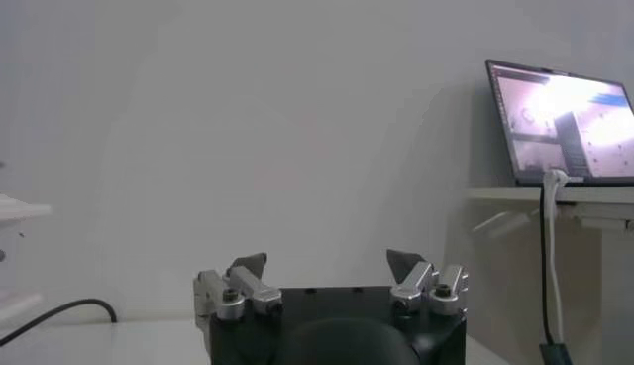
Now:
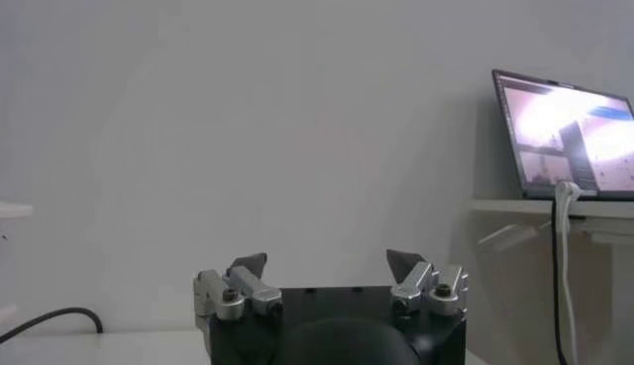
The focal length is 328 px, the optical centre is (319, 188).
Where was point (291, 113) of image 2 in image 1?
[288, 109]
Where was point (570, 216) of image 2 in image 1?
[558, 203]
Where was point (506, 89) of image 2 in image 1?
[500, 79]
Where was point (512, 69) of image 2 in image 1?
[505, 59]
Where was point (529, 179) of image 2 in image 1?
[522, 166]
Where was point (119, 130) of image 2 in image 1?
[123, 130]
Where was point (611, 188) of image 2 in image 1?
[605, 174]
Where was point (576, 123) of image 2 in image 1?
[570, 110]
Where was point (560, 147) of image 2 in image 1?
[553, 134]
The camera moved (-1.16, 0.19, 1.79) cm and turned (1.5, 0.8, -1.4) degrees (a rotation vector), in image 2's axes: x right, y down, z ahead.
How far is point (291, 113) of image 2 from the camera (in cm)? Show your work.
Same point in image 1: (288, 109)
Lens distortion: small
Without the rotation = (288, 109) rotated by (-1.5, -0.8, 1.4) degrees = (285, 117)
Shift in x = 285 - 291 = -6 px, too small to triangulate
Depth by eye ≈ 52.0 cm
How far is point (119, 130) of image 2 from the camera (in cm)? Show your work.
Same point in image 1: (123, 130)
Lens distortion: small
Without the rotation = (123, 130) rotated by (-1.5, -0.8, 1.4) degrees = (119, 134)
Shift in y = 134 - 130 = 4 px, too small to triangulate
Depth by eye ≈ 45.6 cm
